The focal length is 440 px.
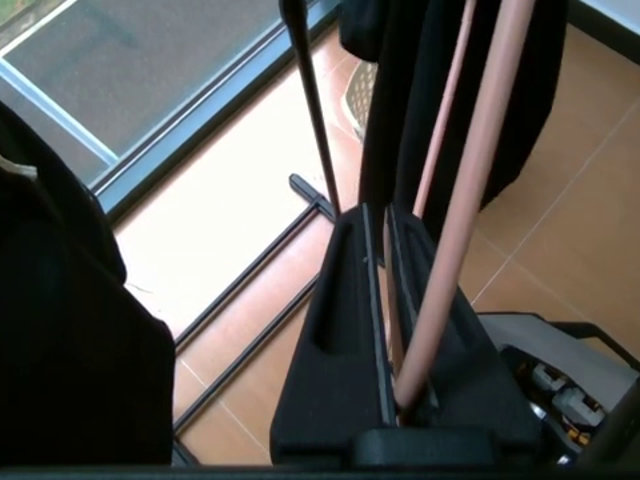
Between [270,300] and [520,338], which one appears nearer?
[520,338]

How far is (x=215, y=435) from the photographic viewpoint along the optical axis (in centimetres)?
124.6

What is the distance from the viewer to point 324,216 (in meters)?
1.397

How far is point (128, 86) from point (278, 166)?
0.494 meters

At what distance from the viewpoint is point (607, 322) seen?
45.06 inches

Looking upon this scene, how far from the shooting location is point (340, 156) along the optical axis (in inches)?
57.38

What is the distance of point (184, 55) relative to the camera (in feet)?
4.298

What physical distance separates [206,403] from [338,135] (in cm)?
94.9

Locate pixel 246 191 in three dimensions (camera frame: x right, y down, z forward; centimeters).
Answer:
(-24.6, -16.3, 146.0)

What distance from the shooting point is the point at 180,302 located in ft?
4.493

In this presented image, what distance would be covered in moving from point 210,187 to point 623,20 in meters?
1.500

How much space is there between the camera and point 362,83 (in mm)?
1217

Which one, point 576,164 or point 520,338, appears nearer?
point 520,338

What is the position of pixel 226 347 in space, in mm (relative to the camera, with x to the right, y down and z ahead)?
(-283, 323, 1324)

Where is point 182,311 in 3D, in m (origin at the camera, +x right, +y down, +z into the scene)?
(-0.425, 0.219, 1.360)

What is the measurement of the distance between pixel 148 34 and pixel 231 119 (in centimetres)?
42.2

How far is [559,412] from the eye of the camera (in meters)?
0.978

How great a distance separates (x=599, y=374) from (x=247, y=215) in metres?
1.059

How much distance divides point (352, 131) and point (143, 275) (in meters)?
0.834

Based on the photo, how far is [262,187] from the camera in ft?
4.786
